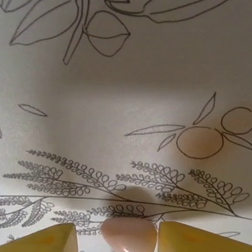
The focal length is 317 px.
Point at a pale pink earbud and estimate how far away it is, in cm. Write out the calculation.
Pixel: (128, 240)
Edges: (111, 247), (155, 247)
Size in the image = 155 - 111 = 44 px
Real size: about 1.3 cm
Distance = focal length * real size / size in the image = 317 * 1.3 / 44 = 9.4 cm
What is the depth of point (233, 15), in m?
0.062
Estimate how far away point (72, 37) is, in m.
0.068
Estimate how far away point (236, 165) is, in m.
0.083
